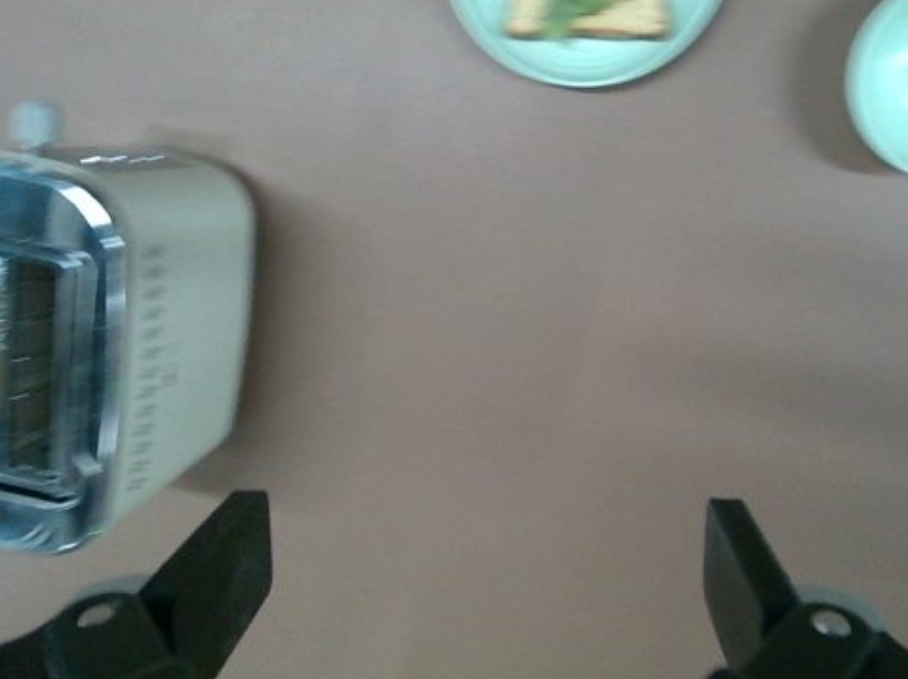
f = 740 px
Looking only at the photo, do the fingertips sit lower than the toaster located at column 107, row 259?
yes

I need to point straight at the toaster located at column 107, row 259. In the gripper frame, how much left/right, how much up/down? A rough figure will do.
24 cm left, 4 cm up

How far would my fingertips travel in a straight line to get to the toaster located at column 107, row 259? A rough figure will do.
approx 36 cm

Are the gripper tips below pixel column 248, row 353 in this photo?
yes

